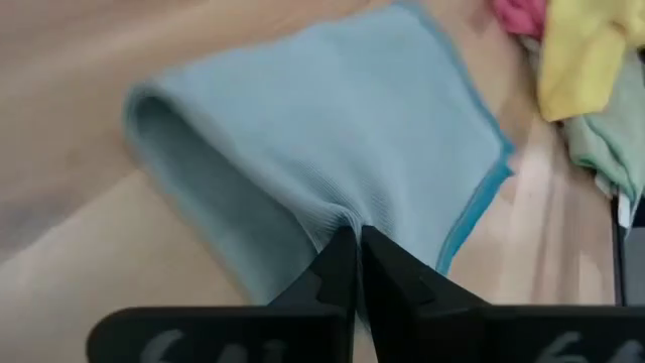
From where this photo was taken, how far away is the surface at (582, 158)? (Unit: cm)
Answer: Estimated at 32.2 centimetres.
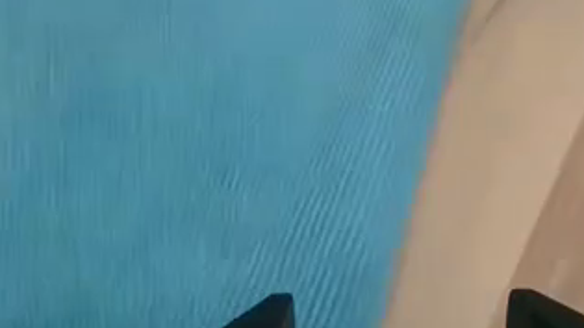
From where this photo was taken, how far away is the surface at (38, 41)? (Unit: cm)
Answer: Estimated at 18.3 centimetres.
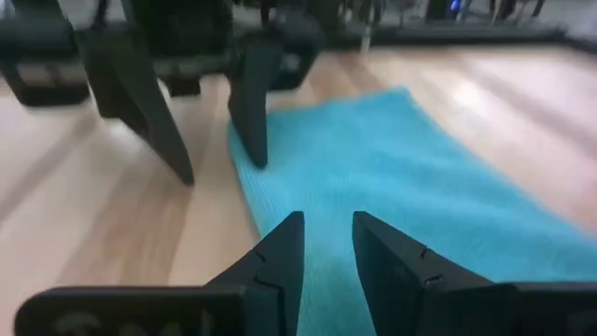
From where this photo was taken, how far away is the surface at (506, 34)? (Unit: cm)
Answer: Estimated at 46.0 centimetres.
